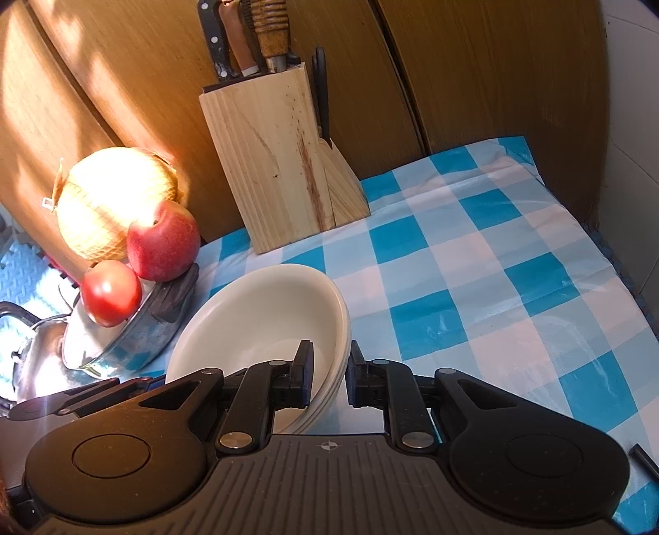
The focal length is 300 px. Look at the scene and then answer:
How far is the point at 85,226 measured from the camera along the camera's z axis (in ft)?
0.851

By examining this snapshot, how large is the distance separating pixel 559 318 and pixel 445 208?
179 mm

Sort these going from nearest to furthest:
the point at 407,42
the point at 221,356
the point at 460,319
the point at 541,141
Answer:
the point at 221,356 < the point at 460,319 < the point at 407,42 < the point at 541,141

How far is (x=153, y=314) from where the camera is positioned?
0.307 meters

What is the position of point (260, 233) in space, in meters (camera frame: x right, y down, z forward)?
(-0.086, -0.056, 0.382)

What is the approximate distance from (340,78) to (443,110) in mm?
141

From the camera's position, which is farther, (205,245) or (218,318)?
(205,245)

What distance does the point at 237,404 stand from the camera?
0.070m

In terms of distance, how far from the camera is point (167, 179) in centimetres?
33.0

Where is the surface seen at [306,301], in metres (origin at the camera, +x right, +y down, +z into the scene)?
(-0.011, 0.012, 0.165)

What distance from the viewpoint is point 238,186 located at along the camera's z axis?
0.331m

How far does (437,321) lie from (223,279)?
287mm

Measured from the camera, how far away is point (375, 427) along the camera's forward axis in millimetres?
207

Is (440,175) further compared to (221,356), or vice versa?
(440,175)

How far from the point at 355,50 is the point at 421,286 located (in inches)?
11.02

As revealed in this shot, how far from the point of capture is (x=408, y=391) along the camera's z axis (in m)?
0.078

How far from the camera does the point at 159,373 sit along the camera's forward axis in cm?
33.8

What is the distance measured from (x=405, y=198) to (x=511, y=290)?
0.183 m

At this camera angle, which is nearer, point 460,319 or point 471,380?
point 471,380

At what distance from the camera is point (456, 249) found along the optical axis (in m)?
0.284

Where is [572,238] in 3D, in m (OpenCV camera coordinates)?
(0.240, -0.039, 0.230)

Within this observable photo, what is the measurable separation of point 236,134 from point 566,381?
37.0 cm

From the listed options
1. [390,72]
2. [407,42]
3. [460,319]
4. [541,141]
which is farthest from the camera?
[541,141]
